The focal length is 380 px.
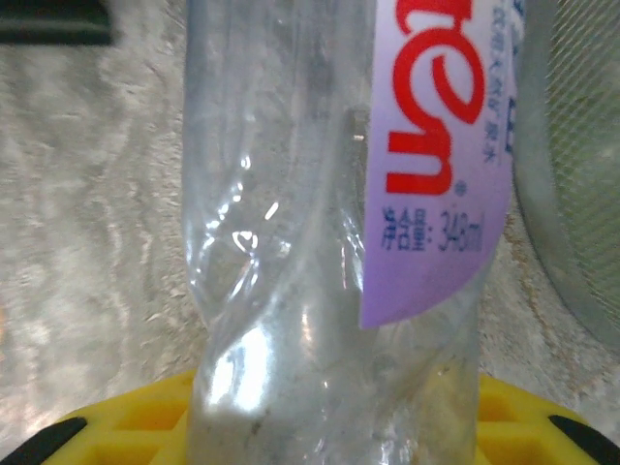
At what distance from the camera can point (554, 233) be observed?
0.122 meters

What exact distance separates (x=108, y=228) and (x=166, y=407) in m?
0.052

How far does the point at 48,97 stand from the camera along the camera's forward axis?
0.310ft

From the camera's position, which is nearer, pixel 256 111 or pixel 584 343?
pixel 256 111

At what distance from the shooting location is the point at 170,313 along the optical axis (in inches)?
4.10

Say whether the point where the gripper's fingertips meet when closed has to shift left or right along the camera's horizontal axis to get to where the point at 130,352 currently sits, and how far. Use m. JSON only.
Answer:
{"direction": "left", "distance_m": 0.050}

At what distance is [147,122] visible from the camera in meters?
0.101

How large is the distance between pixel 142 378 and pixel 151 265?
3.1 cm

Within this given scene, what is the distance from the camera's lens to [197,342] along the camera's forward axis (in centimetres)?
10.6

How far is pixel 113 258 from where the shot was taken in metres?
0.100

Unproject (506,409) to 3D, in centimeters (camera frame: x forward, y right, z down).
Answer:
(6.6, 3.4, 3.1)

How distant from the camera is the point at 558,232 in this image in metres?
0.121

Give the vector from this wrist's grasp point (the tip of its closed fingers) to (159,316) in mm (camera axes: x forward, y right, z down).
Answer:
(10, -43, -12)

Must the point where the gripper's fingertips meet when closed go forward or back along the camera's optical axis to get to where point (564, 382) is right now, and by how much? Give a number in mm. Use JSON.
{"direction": "forward", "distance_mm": 46}

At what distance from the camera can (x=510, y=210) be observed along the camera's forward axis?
13.1 cm

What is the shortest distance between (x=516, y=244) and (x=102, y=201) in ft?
0.432

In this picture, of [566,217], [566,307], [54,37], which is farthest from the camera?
[566,307]

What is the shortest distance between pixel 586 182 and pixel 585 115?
0.061 ft

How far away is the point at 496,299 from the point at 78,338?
12.9 cm

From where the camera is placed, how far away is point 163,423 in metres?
0.072

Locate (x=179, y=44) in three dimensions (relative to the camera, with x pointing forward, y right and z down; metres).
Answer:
(0.101, -0.036, -0.051)

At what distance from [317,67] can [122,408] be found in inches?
3.68

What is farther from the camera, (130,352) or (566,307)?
(566,307)

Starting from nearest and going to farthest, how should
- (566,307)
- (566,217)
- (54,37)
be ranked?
(54,37), (566,217), (566,307)

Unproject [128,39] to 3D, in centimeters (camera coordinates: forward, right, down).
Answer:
(9.8, -4.8, -5.1)

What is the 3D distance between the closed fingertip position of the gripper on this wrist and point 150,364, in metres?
0.046
